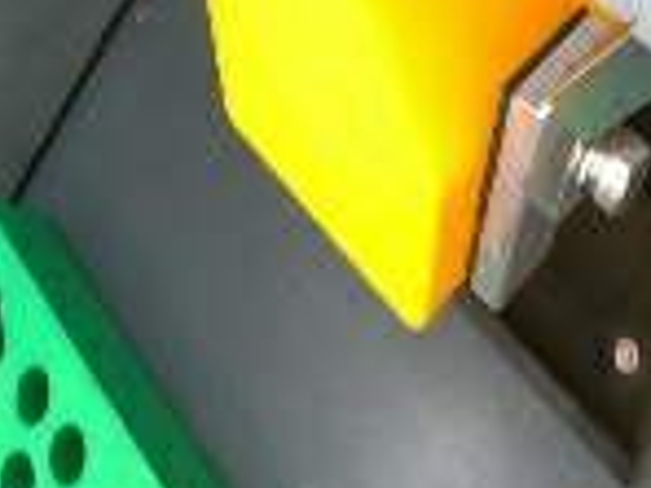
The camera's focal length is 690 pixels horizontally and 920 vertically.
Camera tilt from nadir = 25°
